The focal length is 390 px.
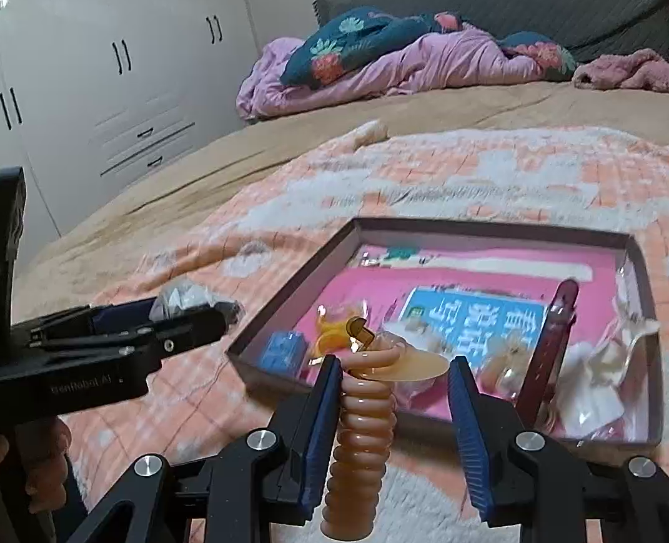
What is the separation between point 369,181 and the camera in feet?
2.067

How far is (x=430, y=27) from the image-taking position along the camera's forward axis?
4.769 feet

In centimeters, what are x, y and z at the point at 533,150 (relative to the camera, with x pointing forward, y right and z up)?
(59.5, 34.8, 22.0)

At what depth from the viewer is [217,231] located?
0.624 m

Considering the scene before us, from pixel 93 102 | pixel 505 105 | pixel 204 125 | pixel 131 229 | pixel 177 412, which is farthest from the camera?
pixel 204 125

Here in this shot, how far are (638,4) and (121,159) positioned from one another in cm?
297.4

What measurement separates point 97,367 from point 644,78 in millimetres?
1576

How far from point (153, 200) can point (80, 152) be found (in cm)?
136.4

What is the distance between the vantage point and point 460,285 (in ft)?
1.116

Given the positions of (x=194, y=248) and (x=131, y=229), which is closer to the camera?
(x=194, y=248)

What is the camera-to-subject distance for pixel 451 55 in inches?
49.99

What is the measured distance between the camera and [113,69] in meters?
1.833

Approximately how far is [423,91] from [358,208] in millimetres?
1111

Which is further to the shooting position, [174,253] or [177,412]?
[174,253]

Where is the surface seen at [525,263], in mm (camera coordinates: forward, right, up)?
(340, 185, 8)

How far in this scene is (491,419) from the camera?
8.0 centimetres

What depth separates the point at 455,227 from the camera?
38.3 centimetres

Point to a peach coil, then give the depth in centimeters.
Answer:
(358, 456), 10.3 centimeters
